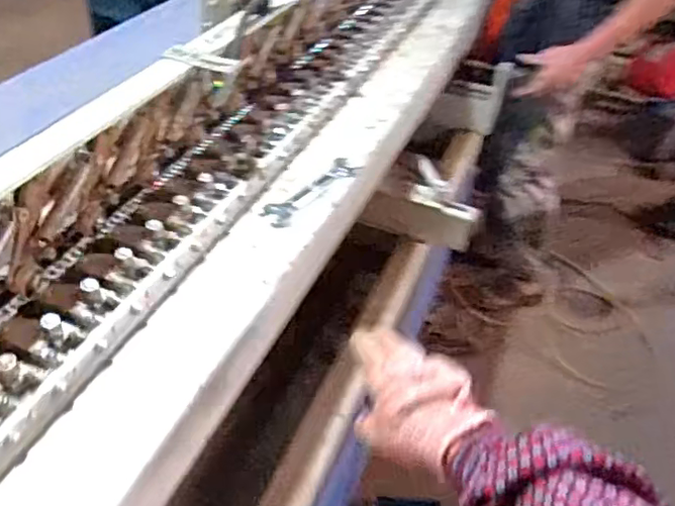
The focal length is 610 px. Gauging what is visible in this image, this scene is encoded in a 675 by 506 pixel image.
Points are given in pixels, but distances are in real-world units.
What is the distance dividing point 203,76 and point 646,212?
6.218ft

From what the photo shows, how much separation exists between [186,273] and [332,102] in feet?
1.459

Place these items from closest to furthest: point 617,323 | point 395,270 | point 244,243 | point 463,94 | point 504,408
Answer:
point 244,243
point 395,270
point 463,94
point 504,408
point 617,323

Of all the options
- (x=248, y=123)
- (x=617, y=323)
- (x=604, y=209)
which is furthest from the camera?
(x=604, y=209)

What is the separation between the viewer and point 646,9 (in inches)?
51.54

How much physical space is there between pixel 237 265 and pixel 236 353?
0.120m

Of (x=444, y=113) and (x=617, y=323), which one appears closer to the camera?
(x=444, y=113)

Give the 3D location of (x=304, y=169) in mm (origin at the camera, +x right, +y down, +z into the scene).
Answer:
(-49, -117, 870)

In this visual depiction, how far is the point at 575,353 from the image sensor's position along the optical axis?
2101 mm

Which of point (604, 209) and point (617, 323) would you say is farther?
point (604, 209)

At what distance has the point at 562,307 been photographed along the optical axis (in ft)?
6.926

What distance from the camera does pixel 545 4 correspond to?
5.148 feet

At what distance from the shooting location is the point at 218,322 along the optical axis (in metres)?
0.635

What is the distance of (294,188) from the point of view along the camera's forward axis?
2.724ft

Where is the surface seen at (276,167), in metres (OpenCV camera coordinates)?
(-0.087, -0.118, 0.847)

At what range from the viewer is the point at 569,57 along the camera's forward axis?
1.371 metres

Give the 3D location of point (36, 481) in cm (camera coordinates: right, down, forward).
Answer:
(-24.7, 18.7, 46.6)

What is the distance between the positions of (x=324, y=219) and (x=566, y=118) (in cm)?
106.8

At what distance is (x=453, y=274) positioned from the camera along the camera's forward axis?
182.4cm

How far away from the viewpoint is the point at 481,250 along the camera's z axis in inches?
71.84

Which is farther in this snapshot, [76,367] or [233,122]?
[233,122]

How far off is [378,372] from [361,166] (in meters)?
0.426

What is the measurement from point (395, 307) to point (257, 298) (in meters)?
0.422
